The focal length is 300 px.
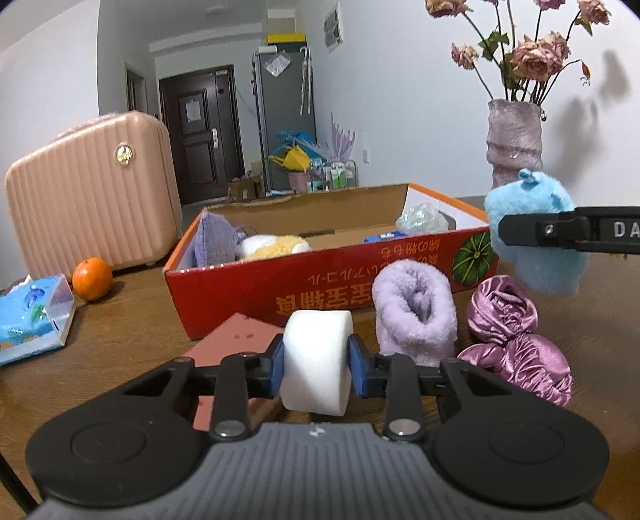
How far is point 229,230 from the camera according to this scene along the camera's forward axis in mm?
307

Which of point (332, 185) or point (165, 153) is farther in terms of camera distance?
point (332, 185)

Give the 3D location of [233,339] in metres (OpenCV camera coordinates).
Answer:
(-0.060, 0.050, 0.200)

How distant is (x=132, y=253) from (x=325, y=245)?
0.952 feet

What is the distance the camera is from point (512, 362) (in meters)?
0.158

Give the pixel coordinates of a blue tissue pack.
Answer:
(32, 316)

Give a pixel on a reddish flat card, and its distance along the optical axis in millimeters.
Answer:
[236, 340], 199 millimeters

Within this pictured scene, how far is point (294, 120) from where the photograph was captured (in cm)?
268.4

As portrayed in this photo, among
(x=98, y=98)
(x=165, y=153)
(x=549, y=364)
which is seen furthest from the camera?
(x=98, y=98)

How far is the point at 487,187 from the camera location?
879 millimetres

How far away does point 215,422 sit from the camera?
61 mm

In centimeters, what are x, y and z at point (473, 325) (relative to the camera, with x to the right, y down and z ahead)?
(11.6, 4.3, 20.1)

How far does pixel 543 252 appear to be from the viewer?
0.141 meters

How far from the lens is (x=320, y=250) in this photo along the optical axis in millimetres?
232

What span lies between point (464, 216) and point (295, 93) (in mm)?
2802

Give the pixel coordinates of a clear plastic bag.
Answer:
(422,218)

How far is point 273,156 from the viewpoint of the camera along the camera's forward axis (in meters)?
2.637

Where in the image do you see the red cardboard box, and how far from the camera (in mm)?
(320, 276), 243 mm

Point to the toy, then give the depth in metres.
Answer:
(539, 272), 0.150 metres

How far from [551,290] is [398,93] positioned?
1.420m

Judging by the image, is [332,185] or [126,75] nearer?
[332,185]

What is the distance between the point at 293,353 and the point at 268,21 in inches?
155.81

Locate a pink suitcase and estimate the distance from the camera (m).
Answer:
(92, 192), 0.328 m
